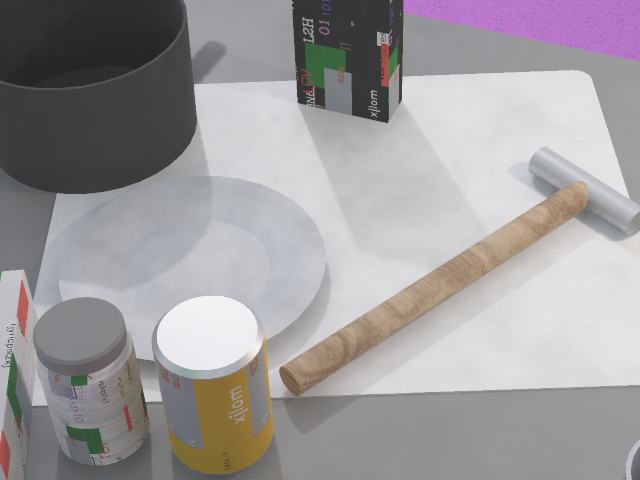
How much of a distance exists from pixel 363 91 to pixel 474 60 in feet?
0.490

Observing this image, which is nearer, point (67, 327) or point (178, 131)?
point (67, 327)

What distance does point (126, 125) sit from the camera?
101.5cm

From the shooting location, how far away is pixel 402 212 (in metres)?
1.021

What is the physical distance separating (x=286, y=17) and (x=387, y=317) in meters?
0.469

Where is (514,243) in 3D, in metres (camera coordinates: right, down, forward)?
(0.157, 0.003, 0.959)

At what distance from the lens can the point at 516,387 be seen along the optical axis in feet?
2.873

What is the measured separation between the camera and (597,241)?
3.237 feet

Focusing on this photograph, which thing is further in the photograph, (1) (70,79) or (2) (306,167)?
(1) (70,79)

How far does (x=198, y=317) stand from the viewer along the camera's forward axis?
0.787 meters

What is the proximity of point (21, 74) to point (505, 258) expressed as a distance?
0.510 m

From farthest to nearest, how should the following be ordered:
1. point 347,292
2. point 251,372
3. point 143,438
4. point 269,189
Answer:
point 269,189
point 347,292
point 143,438
point 251,372

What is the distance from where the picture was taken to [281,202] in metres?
1.015

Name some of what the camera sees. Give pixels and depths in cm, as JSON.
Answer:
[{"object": "jar", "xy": [91, 380], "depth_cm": 77.2}, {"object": "plate", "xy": [196, 253], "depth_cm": 98.6}]

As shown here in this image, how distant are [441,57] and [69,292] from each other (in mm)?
463

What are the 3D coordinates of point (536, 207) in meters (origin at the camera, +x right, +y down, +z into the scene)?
(0.179, -0.027, 0.984)

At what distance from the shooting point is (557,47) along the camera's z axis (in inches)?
47.12

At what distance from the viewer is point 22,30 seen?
112.9 centimetres
